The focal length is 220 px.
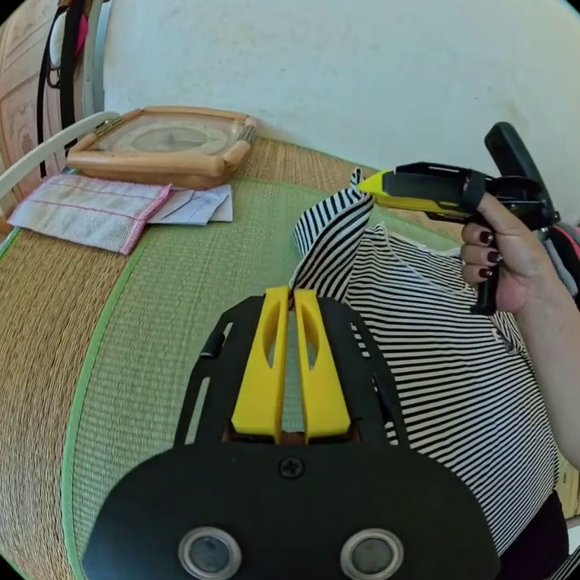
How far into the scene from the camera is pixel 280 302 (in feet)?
0.371

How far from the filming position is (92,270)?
8.89 inches

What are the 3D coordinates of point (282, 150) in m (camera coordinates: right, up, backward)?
(-0.021, 0.393, -0.564)

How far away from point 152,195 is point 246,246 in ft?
0.619

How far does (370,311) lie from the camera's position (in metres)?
0.299

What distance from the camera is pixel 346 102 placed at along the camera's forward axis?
1.648 ft

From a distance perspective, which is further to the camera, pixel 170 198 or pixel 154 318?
pixel 170 198

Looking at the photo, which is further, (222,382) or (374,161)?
(374,161)

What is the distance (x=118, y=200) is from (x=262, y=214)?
9.77 inches

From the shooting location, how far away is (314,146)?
623mm

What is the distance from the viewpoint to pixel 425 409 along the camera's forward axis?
23.1cm

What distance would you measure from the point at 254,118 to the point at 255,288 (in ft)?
1.878

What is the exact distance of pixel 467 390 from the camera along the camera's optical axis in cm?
26.3

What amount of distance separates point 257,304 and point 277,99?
2.205 ft

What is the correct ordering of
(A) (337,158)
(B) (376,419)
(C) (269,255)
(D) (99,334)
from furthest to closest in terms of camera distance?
(A) (337,158)
(C) (269,255)
(D) (99,334)
(B) (376,419)

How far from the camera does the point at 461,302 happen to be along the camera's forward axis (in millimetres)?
384

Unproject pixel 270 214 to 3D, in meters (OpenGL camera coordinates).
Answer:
(-0.033, 0.130, -0.374)

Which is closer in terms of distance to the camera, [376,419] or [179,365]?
[376,419]

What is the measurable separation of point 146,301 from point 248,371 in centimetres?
21.0

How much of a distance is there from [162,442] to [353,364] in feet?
0.612

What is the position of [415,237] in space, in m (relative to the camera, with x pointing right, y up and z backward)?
(0.299, 0.128, -0.476)

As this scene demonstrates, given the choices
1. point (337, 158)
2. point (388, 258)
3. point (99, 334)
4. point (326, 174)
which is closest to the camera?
point (99, 334)

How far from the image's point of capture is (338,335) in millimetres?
92
